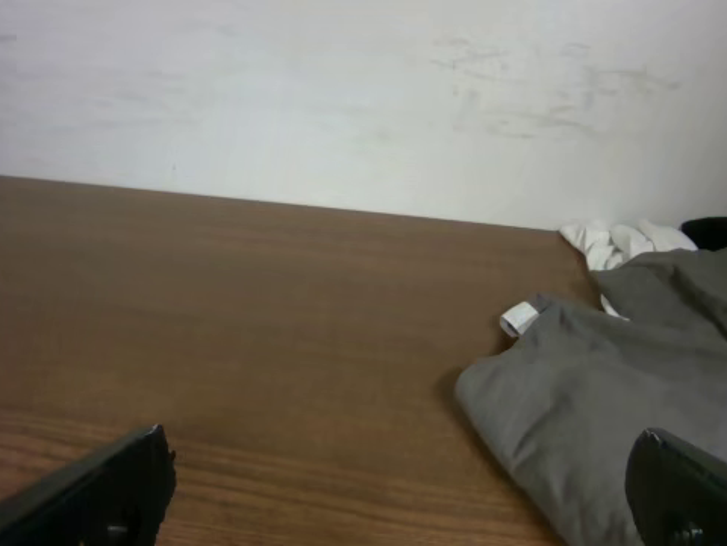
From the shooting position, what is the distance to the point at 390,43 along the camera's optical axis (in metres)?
0.547

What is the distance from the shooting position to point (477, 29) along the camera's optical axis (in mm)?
526

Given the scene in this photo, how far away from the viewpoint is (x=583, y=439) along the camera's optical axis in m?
0.251

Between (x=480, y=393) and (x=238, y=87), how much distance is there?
1.547ft

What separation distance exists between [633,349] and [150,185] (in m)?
0.610

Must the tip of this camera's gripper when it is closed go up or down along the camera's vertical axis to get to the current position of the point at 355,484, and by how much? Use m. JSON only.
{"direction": "down", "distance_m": 0.087}

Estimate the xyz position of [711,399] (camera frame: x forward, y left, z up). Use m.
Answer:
(0.282, -0.212, -0.077)

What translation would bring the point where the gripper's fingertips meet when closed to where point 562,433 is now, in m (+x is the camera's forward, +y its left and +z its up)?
(0.165, -0.102, -0.053)

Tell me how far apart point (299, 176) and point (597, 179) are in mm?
373

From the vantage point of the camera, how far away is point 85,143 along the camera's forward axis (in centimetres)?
66.3

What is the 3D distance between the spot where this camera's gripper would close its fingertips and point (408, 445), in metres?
0.227

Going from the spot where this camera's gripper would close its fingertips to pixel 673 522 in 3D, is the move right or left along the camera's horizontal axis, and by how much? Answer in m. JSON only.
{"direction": "right", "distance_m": 0.045}

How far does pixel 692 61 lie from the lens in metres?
0.504

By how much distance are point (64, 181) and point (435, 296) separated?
21.49 inches

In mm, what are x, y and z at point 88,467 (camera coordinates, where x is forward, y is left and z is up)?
(76, 41, -29)

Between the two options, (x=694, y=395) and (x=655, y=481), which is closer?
(x=655, y=481)

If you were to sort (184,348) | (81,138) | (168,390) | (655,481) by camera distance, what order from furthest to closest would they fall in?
(81,138)
(184,348)
(168,390)
(655,481)

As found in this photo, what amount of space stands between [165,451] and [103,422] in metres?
0.264

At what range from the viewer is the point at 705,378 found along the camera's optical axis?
0.307m

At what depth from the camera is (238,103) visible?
60.7cm

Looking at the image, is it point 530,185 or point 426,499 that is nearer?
point 426,499

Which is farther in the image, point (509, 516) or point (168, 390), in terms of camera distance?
point (168, 390)

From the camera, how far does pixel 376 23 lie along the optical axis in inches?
21.28

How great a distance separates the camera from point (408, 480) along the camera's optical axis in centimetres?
28.6

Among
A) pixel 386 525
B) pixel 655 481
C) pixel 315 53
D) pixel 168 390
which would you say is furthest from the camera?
pixel 315 53

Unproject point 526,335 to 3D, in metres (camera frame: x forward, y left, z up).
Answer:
(0.362, -0.124, -0.047)

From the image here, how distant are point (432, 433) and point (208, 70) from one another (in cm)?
49.6
